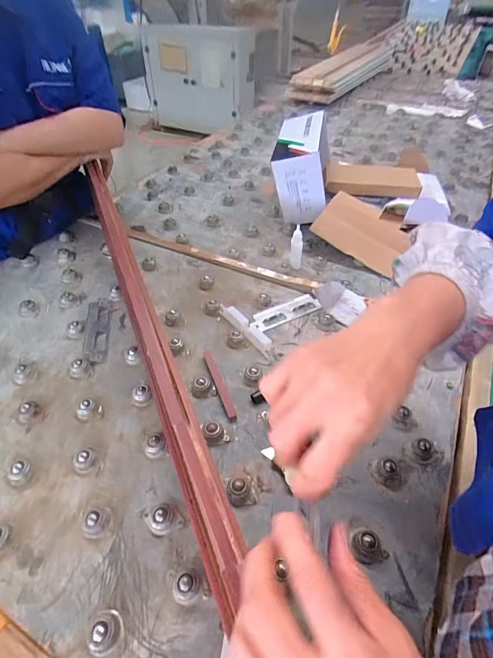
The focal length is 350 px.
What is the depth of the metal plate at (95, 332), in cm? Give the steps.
Edges: (99, 301), (94, 363)
Real size ≈ 10.4 cm
Size in pixels = √((99 − 94)² + (363 − 301)²) = 62 px
Distance from the camera = focal length × real size / size in pixels = 350 × 10.4 / 62 = 58.7 cm
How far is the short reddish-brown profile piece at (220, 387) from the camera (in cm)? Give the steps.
Edges: (206, 351), (235, 421)
Real size ≈ 10.7 cm
Size in pixels = √((235 − 206)² + (421 − 351)²) = 76 px
Distance from the camera = focal length × real size / size in pixels = 350 × 10.7 / 76 = 49.3 cm
